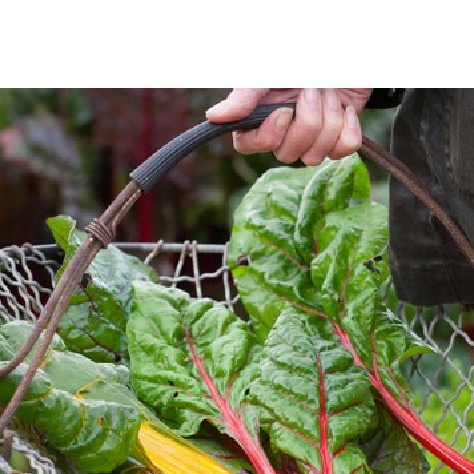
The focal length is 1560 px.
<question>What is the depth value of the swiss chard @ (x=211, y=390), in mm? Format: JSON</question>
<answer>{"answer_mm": 1274}</answer>
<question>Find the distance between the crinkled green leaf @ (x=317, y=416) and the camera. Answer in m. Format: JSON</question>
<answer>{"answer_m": 1.203}</answer>
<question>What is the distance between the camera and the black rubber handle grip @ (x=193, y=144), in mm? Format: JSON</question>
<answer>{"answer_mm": 1132}</answer>
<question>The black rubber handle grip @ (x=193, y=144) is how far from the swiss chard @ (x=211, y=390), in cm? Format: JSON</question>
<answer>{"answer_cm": 22.7}</answer>
